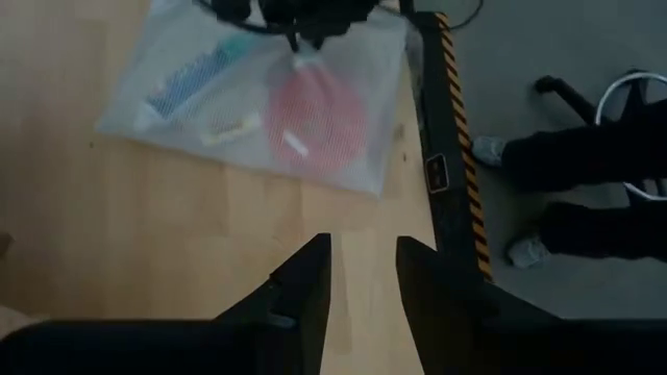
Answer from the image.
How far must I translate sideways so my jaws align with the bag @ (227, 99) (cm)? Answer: Left: 14.2 cm
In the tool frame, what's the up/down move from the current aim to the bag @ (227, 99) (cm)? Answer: Up: 2.0 cm
